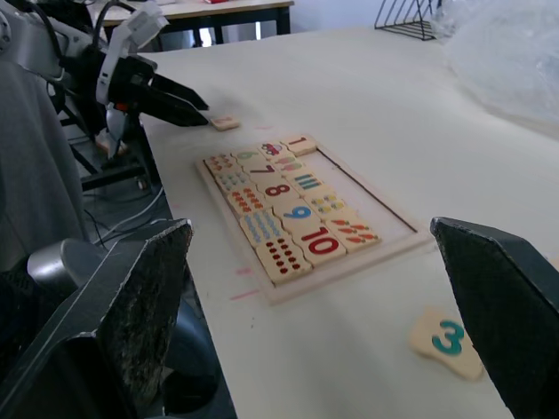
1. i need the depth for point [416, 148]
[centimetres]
About 35.4 cm from the camera.
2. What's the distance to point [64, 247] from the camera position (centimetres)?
It's roughly 39.2 cm from the lens.
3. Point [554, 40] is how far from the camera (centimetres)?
About 37.9 cm from the camera.
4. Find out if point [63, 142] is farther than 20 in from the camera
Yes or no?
yes
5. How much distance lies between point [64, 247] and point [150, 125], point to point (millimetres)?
Around 179 mm.
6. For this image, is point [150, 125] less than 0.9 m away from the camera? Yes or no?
yes
